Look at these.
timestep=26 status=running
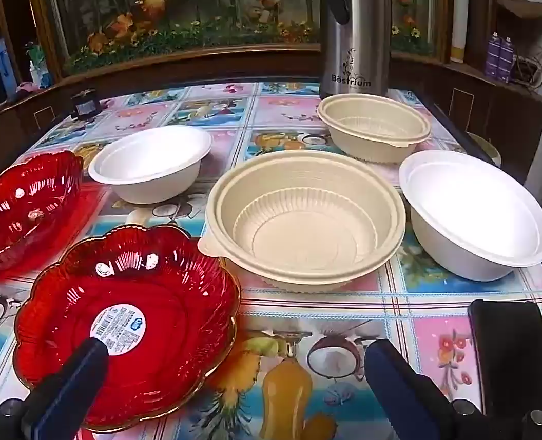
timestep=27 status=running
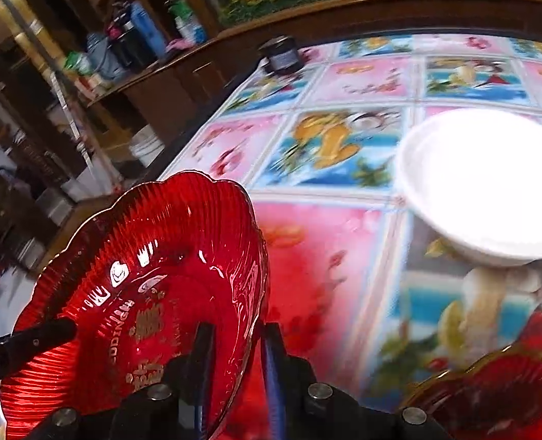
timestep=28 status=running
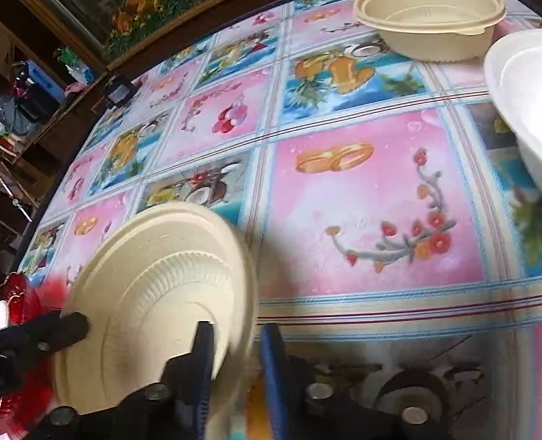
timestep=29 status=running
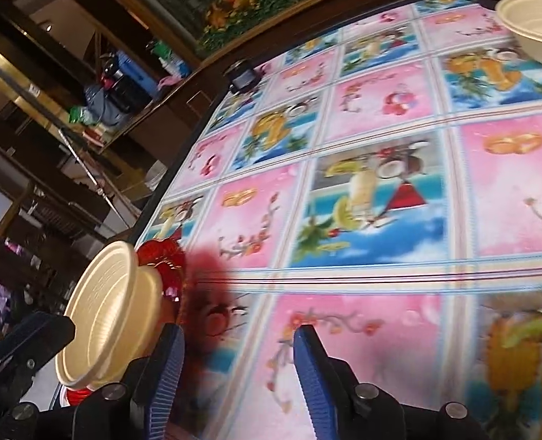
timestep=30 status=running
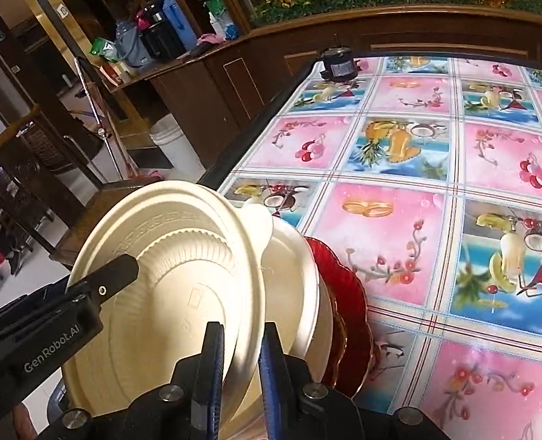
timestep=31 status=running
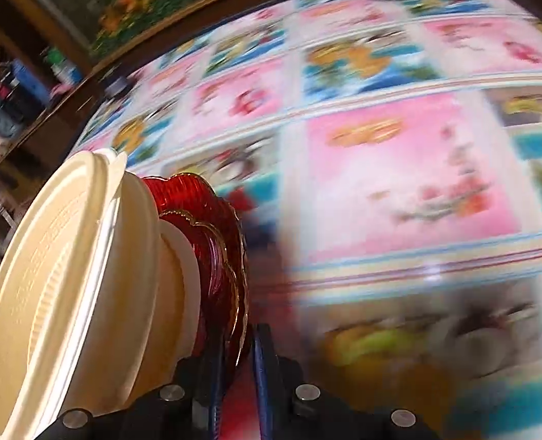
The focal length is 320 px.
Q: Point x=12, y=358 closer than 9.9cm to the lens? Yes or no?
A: No.
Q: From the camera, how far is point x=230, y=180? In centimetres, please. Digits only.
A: 24.1
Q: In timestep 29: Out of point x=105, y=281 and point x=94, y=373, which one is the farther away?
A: point x=105, y=281
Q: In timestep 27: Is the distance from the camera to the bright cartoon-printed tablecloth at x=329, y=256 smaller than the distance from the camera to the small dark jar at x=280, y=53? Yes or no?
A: Yes.
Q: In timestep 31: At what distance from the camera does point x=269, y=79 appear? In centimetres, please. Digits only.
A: 31.6
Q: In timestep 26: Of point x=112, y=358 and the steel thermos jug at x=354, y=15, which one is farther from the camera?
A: steel thermos jug at x=354, y=15
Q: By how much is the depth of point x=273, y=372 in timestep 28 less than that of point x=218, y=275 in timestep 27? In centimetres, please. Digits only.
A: 9.3
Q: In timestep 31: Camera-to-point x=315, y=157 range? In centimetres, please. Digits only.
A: 21.8
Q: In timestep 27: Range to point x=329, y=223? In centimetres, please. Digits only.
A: 22.7
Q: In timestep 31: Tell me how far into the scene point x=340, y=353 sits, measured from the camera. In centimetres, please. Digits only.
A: 13.7
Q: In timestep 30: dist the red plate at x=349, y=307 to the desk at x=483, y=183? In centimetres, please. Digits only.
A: 21.8
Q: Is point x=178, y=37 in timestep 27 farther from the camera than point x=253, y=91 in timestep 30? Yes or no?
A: No.
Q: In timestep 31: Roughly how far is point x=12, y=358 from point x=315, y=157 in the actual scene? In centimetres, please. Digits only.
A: 23.8
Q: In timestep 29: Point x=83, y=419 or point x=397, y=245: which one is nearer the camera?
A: point x=83, y=419
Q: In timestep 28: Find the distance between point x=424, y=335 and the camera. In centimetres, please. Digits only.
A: 12.4
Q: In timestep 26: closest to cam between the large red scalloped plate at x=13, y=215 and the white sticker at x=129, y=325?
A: white sticker
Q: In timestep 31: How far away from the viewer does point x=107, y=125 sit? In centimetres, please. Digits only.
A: 47.4
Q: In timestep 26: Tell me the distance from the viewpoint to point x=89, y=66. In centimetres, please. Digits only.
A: 120.3
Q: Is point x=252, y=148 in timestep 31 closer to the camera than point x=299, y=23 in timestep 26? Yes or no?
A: Yes.
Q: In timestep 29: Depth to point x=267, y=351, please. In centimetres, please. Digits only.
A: 21.3
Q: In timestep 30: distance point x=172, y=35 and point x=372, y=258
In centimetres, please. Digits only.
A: 169.2
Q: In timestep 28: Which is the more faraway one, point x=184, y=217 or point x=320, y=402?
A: point x=184, y=217
